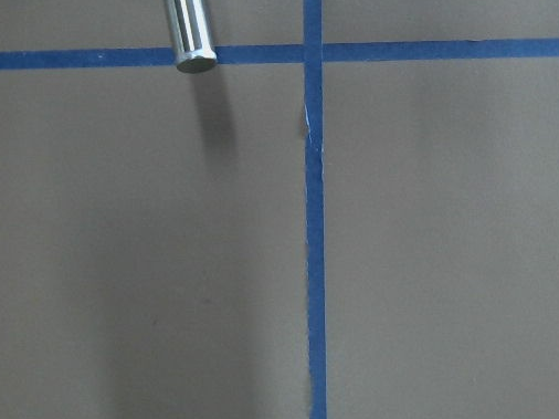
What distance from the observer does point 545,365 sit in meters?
0.281

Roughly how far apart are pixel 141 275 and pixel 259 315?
0.231 ft

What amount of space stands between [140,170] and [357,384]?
173mm

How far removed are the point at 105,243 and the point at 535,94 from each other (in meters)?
0.254

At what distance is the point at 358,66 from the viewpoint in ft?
0.917

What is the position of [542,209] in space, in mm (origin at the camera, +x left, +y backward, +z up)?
(-147, -276, 0)

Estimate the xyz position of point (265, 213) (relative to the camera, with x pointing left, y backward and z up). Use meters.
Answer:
(0.008, -0.289, -0.002)

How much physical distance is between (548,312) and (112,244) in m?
0.250

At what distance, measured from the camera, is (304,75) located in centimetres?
28.2

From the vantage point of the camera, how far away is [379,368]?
0.289m

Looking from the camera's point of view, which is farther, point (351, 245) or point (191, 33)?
point (351, 245)

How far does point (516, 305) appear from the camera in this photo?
280 mm

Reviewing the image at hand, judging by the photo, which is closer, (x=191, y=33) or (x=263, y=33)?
(x=191, y=33)

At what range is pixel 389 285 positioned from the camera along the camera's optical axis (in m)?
0.285

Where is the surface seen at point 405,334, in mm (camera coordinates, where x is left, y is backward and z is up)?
(-72, -286, -71)

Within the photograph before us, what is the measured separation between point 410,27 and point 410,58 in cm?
1.7

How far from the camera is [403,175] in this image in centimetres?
28.1

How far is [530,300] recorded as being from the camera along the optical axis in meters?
0.279

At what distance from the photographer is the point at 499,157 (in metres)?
0.276

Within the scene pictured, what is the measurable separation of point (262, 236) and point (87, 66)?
0.445 ft
